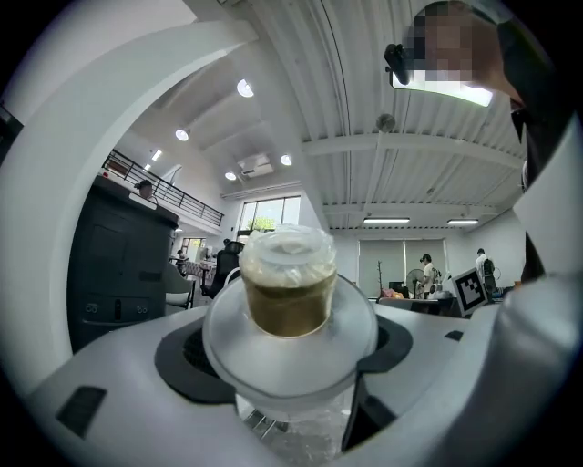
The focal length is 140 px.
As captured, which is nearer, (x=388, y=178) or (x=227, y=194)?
(x=388, y=178)

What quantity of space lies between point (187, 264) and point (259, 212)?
179.22 inches

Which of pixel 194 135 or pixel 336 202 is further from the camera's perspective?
pixel 194 135

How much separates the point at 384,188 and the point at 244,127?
5.048m

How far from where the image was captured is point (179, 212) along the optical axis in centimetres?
500.5

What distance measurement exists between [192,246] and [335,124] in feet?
25.618

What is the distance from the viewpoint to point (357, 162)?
1.985m

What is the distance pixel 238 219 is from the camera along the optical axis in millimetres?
6936

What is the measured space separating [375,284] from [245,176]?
24.001 ft

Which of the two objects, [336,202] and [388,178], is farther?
[336,202]

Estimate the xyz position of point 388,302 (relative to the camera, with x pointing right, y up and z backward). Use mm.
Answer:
(168, -117, -190)

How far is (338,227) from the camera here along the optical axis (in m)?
4.941

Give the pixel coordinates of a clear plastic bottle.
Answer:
(287, 284)

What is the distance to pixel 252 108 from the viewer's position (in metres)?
3.514

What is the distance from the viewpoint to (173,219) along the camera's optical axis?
1.784 feet

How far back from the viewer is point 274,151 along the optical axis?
17.064 feet

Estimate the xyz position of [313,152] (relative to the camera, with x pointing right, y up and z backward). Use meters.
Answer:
(0.341, 1.127, -1.744)

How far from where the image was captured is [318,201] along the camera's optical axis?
114.15 inches
